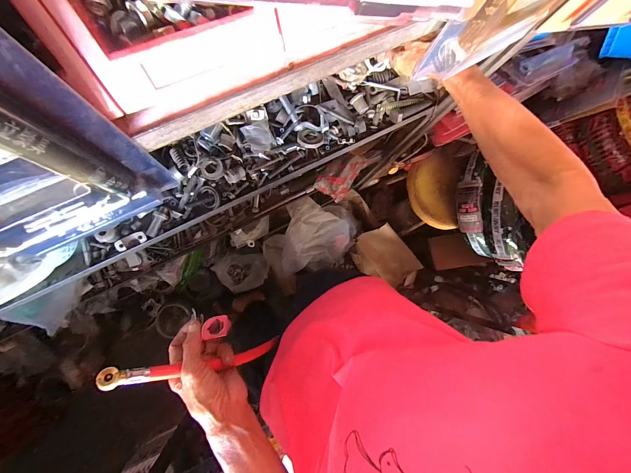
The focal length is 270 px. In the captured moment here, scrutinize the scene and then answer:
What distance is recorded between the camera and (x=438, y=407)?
200 millimetres

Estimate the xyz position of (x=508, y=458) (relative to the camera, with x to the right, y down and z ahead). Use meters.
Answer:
(0.108, 0.124, 0.151)

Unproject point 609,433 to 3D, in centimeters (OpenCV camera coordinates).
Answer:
(14.0, 9.4, 12.8)

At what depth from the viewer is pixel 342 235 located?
1.021 metres

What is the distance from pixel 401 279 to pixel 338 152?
805 millimetres

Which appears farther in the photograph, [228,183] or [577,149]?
[577,149]

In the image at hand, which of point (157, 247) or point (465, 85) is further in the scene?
point (157, 247)

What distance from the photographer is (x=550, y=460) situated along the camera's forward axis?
0.456 feet

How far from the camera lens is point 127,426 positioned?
107.3 cm

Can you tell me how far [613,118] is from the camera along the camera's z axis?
0.788m

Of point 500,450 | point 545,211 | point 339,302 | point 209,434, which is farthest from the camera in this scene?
point 339,302

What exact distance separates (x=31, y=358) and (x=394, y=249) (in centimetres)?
123.0

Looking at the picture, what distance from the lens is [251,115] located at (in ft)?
1.469

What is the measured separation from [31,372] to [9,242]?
0.993 metres

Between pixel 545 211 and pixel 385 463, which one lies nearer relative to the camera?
pixel 385 463

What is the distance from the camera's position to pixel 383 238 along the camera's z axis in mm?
1040

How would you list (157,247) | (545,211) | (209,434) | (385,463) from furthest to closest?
(157,247) > (209,434) > (545,211) > (385,463)

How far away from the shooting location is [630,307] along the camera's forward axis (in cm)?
15.2

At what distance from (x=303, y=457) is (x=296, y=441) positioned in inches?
0.70

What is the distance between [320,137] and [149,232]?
31.5cm

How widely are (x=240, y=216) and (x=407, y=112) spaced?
455mm

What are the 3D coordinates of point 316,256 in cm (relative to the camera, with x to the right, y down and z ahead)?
(0.4, 7.8, 106.4)

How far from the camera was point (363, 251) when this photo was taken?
1.089 metres
